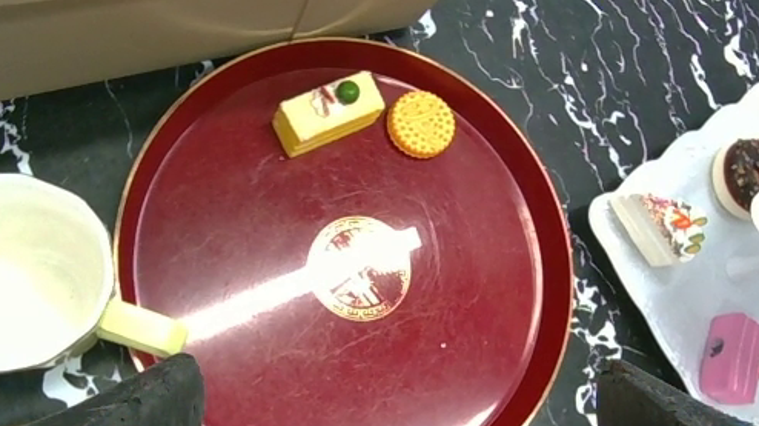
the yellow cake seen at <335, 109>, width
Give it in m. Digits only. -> 0.032
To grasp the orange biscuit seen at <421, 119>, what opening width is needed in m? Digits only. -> 0.048
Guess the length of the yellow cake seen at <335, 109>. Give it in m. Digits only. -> 0.071
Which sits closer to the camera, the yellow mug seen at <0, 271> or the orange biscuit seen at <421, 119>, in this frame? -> yellow mug
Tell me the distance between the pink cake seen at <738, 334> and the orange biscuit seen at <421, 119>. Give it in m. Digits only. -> 0.298
